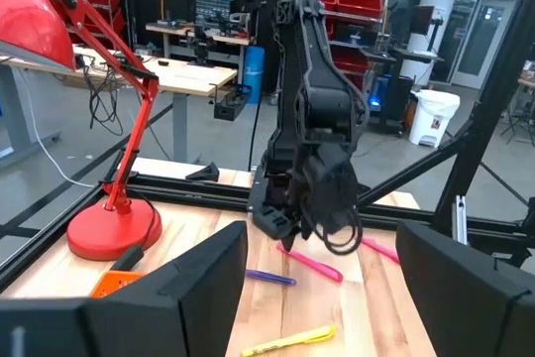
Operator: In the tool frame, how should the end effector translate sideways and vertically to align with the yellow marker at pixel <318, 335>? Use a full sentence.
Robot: The in-plane displacement from the gripper axis to the yellow marker at pixel <318, 335> amounts to 2.0 cm to the right and 29.8 cm down.
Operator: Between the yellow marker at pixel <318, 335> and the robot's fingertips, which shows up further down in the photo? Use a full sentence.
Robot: The yellow marker at pixel <318, 335> is further down in the photo.
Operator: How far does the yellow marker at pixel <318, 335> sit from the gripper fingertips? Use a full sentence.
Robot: Distance from the claw tips to the yellow marker at pixel <318, 335> is estimated at 38.9 cm.
